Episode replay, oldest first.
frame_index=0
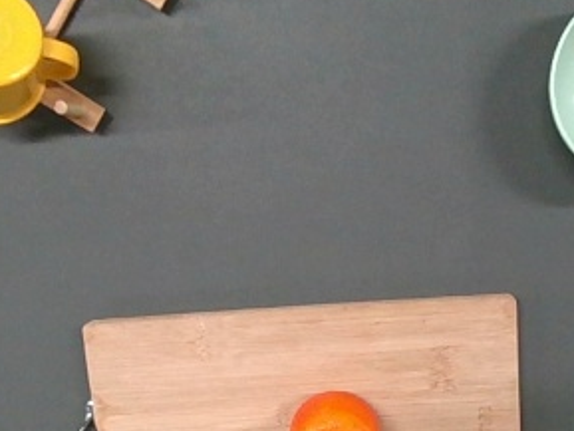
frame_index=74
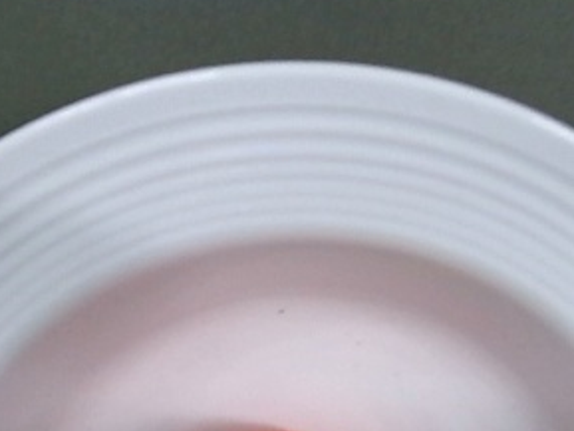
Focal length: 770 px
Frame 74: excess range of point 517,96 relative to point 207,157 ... 2.3 cm.
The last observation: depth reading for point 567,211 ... 14.2 cm.
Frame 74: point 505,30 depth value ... 16.7 cm.
